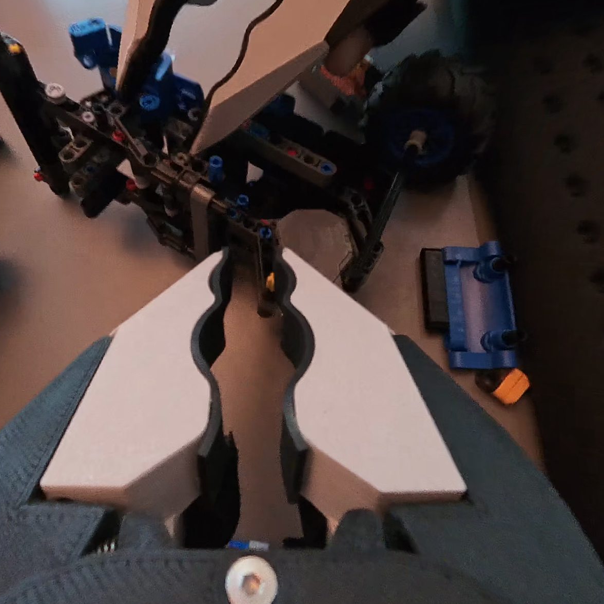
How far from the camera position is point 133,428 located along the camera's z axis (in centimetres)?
7.0

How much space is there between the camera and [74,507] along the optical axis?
5.8 centimetres

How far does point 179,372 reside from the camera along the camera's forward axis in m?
0.082

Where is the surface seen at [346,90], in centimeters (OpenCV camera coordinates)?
(2.0, -11.0, 21.7)

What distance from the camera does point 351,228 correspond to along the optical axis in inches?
6.75

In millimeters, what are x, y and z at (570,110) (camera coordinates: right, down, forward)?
(119, -87, 203)

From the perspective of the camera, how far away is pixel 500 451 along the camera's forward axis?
7.4cm

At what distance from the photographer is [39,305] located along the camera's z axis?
204 mm

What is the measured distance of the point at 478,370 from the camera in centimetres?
18.7

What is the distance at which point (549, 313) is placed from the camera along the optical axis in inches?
7.11

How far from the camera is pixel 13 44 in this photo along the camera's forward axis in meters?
0.147

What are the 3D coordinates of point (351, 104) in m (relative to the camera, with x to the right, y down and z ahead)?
(0.023, -0.102, 0.218)
